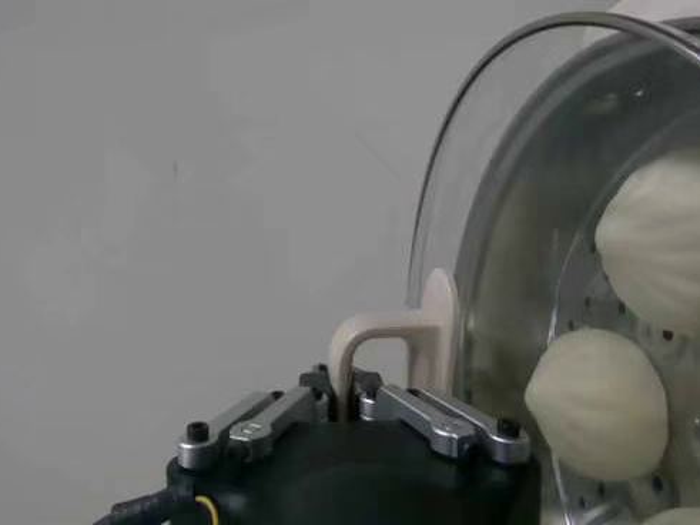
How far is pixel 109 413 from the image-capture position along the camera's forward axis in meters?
0.458

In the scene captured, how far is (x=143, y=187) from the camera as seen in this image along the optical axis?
45.7 centimetres

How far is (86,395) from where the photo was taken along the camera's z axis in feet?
1.499

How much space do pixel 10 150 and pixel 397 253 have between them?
1.330 feet

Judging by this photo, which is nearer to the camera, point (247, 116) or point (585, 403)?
point (585, 403)

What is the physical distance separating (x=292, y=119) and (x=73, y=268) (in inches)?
10.61

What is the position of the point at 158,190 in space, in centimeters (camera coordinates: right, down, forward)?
(-19.3, -7.2, 45.8)

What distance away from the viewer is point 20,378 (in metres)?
0.452

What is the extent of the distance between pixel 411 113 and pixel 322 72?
0.098 metres

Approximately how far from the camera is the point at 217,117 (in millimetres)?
461

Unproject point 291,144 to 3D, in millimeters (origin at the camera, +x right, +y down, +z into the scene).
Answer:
(-60, -118, 467)

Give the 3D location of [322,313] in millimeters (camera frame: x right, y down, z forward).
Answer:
(-28, 51, 474)

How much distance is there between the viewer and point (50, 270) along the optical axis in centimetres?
45.3

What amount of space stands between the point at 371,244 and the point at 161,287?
0.709 ft

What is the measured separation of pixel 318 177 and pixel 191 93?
15.2 centimetres

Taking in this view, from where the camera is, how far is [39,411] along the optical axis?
0.454 metres

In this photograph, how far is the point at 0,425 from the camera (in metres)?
0.451

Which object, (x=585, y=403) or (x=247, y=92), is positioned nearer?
(x=585, y=403)

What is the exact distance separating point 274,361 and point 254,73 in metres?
0.290

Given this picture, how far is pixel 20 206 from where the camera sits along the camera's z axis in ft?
1.473

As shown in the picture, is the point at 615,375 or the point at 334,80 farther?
the point at 334,80
